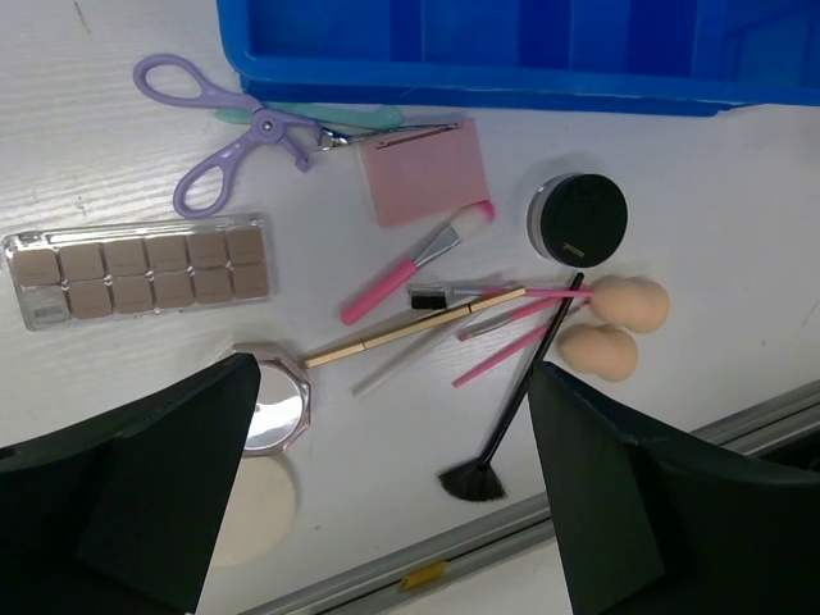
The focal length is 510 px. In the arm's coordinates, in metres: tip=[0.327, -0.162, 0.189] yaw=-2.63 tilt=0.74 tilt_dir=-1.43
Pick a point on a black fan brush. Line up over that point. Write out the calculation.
Black fan brush: at (470, 481)
Where the gripper would land: (312, 285)
Gap right in the image ~ 0.114 m
Gap up in the image ~ -0.156 m
Image right, in the arm's axes = (cos(yaw), sin(yaw)) = (cos(-2.63), sin(-2.63)) = (-0.872, -0.490)
Image up, in the arm's axes = (-sin(yaw), cos(yaw)) = (0.490, -0.872)
Move = gap right * image right + gap up * image up = 0.114 * (-0.872, -0.490) + (-0.156) * (0.490, -0.872) = (-0.176, 0.080) m
Goal = tip + move = (0.327, -0.162) + (-0.176, 0.080) = (0.151, -0.082) m
Distance to move = sqrt((-0.176)**2 + 0.080**2) = 0.193 m
Lined up already (within 0.02 m)? 0.193 >= 0.02, so no
